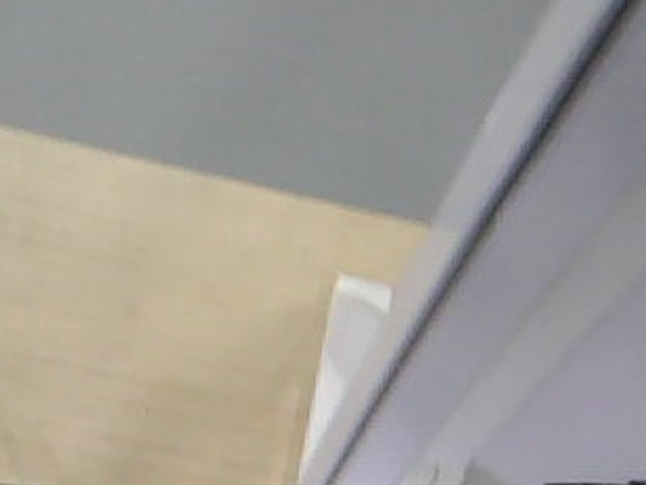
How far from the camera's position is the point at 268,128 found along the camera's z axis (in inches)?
57.28

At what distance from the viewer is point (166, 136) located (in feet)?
4.627

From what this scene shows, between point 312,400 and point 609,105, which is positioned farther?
point 312,400

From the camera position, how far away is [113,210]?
4.168ft

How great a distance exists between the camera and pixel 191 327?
1.200m

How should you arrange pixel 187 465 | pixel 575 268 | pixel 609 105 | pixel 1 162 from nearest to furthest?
pixel 609 105
pixel 575 268
pixel 187 465
pixel 1 162

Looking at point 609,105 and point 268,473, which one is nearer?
point 609,105

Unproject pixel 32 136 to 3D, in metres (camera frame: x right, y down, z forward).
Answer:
(-0.368, -0.134, 1.309)

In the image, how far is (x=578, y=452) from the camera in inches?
20.55

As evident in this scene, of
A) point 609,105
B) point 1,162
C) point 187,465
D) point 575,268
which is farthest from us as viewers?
point 1,162

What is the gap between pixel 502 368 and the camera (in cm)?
45.3

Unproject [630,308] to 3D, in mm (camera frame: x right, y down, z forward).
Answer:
(119, 26, 408)

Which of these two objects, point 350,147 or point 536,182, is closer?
point 536,182

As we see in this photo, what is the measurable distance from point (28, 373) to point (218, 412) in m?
0.213

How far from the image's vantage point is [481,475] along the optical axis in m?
0.563

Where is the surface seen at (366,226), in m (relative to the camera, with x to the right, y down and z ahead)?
(0.057, -0.020, 1.340)

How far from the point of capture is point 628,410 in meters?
0.478

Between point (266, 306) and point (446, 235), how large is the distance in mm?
812

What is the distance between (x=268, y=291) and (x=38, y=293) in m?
0.270

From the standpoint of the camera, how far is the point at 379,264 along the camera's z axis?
1310 mm

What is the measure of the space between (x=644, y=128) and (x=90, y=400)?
90.5cm

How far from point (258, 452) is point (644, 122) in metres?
0.877

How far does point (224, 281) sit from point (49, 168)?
26.6 cm
